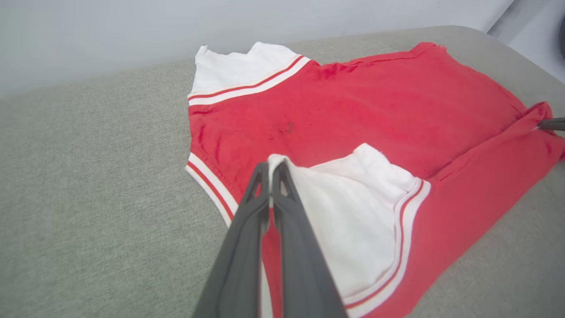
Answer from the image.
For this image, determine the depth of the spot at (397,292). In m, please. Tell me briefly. 0.152m from the camera.
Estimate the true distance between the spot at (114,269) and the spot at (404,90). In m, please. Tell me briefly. About 0.364m apart.
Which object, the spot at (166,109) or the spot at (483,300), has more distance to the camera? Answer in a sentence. The spot at (166,109) sits farther back.
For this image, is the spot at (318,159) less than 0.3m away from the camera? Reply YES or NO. YES.
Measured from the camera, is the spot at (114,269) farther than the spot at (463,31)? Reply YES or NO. NO.
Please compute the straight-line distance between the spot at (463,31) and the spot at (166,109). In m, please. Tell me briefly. 0.637m or so.
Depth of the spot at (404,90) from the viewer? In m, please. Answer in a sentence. It's roughly 0.296m from the lens.
